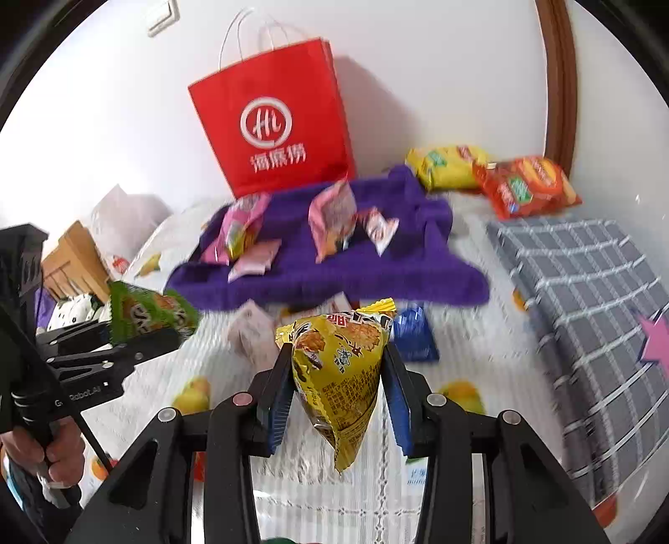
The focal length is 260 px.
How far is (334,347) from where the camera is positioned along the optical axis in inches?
3.73

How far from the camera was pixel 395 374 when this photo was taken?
9.0 cm

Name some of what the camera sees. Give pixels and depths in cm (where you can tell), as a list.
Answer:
- red paper bag (276, 125): 33.4 cm
- grey checked cloth (586, 293)
- pale packet (255, 335): 23.8 cm
- yellow snack packet (341, 368): 9.1 cm
- orange pack (527, 188): 28.5 cm
- yellow pack (448, 167): 35.6 cm

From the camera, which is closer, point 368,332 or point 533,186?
point 368,332

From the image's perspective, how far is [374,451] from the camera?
16.2 centimetres

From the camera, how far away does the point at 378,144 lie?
46.2 centimetres

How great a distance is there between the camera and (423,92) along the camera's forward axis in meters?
0.37

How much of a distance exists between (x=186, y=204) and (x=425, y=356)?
66.0 centimetres

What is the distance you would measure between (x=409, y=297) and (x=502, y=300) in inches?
4.03

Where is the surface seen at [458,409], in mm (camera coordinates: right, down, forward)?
(37, 39, 67)

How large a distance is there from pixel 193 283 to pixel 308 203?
21.8 cm

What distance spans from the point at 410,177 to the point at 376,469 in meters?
0.36

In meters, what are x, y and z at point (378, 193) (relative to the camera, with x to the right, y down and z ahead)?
(0.059, -0.139, 0.375)

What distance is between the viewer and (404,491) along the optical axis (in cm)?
13.5

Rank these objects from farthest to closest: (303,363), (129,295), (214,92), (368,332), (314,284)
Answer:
(214,92) → (314,284) → (129,295) → (368,332) → (303,363)

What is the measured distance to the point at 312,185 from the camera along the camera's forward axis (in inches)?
15.46

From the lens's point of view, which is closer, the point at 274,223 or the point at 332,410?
the point at 332,410

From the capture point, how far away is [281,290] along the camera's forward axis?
0.26 m
